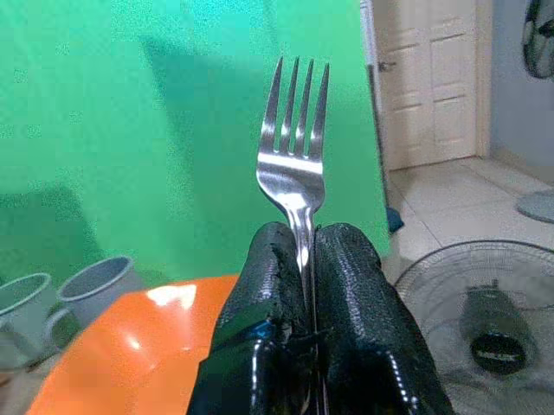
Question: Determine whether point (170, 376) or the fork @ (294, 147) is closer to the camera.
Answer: the fork @ (294, 147)

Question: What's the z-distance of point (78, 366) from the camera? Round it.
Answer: 30 centimetres

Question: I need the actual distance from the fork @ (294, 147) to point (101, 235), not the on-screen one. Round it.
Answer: 42 centimetres

